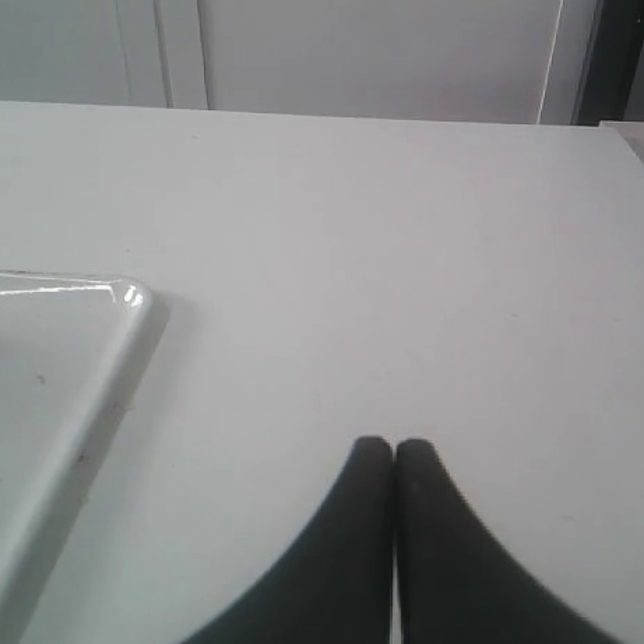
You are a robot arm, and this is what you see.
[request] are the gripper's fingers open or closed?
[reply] the fingers look closed, with their tips right next to each other.
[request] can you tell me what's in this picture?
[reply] a dark two-fingered gripper points over a mostly bare white surface, with part of a pale, shiny-rimmed tray at the left and light grey panels behind.
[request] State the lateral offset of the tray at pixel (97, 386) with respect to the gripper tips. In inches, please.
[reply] 6.2 left
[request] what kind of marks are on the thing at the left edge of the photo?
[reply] small dark specks
